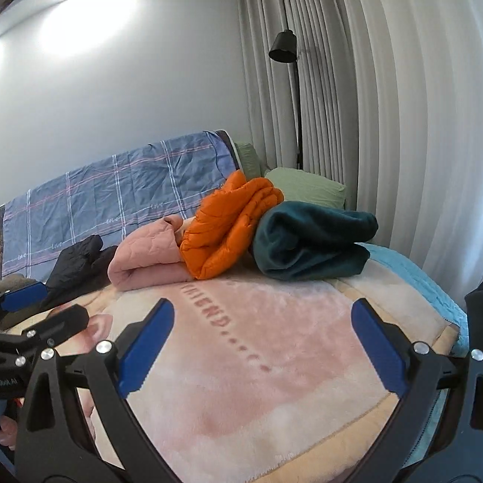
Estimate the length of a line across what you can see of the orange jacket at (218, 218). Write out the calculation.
True size ≈ 13.1 cm
Endpoints: (200, 205), (251, 243)
Apparent size = √((251 − 200)² + (243 − 205)²) = 64 px
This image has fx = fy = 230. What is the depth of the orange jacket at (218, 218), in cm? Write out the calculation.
Distance from the camera = focal length × true size / apparent size = 230 × 13.1 / 64 = 47.1 cm
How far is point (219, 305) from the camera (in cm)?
39.7
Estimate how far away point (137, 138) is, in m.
1.15
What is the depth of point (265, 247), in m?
0.41
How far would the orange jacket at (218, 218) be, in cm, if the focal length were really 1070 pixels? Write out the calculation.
Distance from the camera = focal length × true size / apparent size = 1070 × 13.1 / 64 = 219.0 cm
